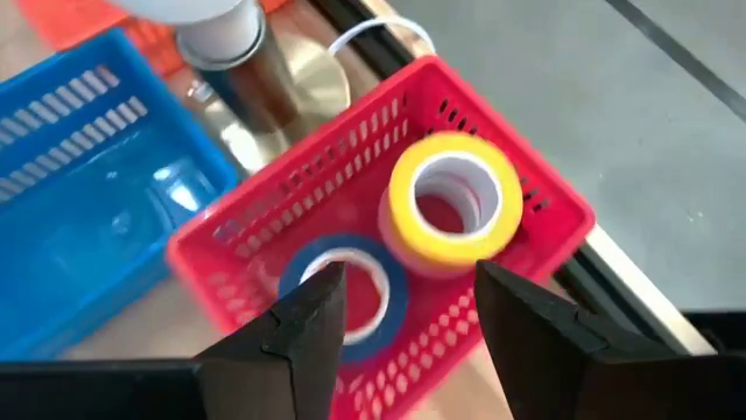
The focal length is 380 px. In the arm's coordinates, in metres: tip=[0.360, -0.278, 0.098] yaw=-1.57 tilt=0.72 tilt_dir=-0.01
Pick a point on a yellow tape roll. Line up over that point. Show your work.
Yellow tape roll: at (454, 204)
Going straight down, the gripper lands at: (401, 303)
Offset right in the picture ≈ 0.031 m
Offset up in the picture ≈ 0.056 m
Picture right, in the arm's axes = (cos(yaw), sin(yaw)) = (cos(-1.57), sin(-1.57)) = (0.001, -1.000)
Picture up, in the arm's axes = (-sin(yaw), cos(yaw)) = (1.000, 0.001)
Move = offset right × picture right + offset up × picture up = 0.031 × (0.001, -1.000) + 0.056 × (1.000, 0.001) = (0.056, -0.031) m
New position = tip + move = (0.360, -0.278) + (0.056, -0.031) = (0.416, -0.309) m
Length of the move = √(0.056² + (-0.031)²) = 0.064 m
Already lined up (within 0.02 m)? 0.064 ≥ 0.02, so no
